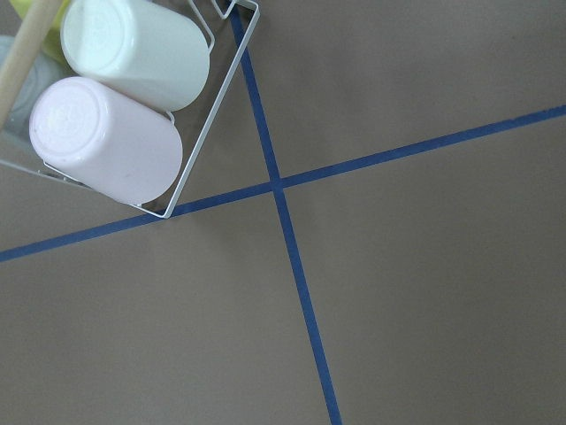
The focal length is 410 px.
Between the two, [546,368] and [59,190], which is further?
[59,190]

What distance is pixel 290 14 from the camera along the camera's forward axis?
413 mm

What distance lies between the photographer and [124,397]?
1.289ft

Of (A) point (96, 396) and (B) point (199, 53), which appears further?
(A) point (96, 396)

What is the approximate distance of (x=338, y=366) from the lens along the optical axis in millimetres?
385

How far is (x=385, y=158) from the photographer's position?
15.65 inches

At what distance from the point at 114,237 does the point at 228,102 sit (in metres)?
0.175

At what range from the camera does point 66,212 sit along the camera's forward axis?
40.9cm

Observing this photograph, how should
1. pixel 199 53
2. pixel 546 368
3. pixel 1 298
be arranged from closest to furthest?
pixel 199 53 < pixel 546 368 < pixel 1 298

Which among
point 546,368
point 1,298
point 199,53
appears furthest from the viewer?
point 1,298

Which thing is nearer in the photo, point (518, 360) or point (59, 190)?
point (518, 360)

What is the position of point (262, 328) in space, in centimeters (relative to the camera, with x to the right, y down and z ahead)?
(-2.0, 10.8, 39.1)

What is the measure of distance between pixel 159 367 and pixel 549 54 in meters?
0.481

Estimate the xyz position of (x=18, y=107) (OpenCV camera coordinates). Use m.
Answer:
(-0.166, -0.067, 0.256)

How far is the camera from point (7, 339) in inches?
15.84

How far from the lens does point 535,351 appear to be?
1.237ft

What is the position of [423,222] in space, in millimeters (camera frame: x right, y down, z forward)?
(133, 7, 391)

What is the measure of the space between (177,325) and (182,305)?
0.019m

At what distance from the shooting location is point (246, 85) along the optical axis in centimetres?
41.0

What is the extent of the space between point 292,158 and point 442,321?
20.9 cm

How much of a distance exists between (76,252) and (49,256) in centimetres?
2.7

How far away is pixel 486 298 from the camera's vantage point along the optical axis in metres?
0.383

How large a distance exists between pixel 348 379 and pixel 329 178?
190 mm
